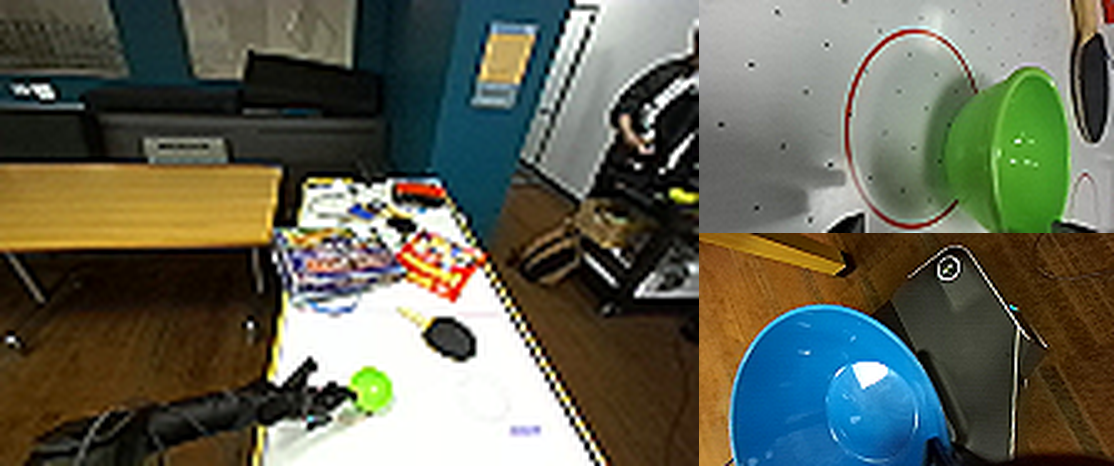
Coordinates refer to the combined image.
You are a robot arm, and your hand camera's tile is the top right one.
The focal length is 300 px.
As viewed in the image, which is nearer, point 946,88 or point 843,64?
point 843,64

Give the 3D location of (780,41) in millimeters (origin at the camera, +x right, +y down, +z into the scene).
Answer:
(-54, -32, 127)

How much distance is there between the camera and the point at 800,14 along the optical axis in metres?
0.133

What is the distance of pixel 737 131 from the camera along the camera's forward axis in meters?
0.117

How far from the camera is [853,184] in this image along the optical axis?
0.154 m

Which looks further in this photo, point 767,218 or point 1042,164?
point 1042,164

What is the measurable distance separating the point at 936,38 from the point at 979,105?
0.187ft

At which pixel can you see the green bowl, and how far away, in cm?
(1012, 151), 21.8 cm

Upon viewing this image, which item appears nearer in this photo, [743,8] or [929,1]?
[743,8]

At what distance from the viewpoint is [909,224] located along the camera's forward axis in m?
0.181

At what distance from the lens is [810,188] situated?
138 millimetres

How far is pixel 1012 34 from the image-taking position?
0.270 m

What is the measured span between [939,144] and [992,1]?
0.134 metres

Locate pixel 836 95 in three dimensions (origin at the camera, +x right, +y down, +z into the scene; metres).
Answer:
(-0.034, -0.011, 0.146)

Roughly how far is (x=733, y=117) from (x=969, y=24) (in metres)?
0.171

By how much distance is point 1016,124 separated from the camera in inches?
8.45

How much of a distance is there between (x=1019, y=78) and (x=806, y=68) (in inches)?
4.37

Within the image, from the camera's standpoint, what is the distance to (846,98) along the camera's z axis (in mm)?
150
